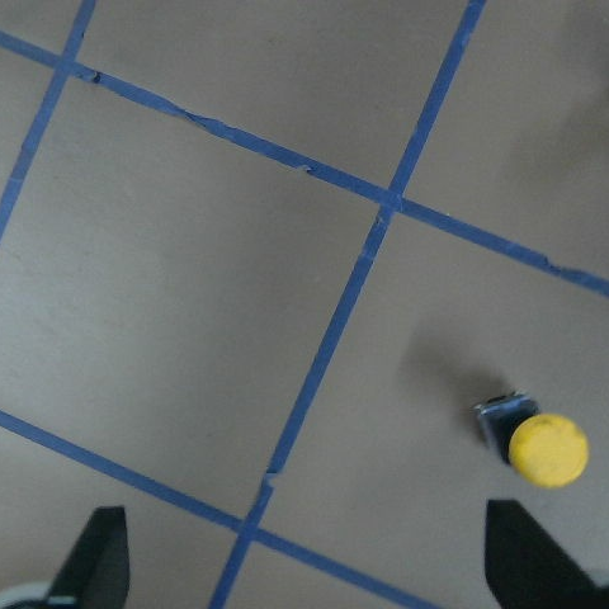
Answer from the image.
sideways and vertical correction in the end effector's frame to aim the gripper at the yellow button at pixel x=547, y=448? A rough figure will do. right 138 mm; down 30 mm
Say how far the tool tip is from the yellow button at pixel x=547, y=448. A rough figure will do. around 200 mm
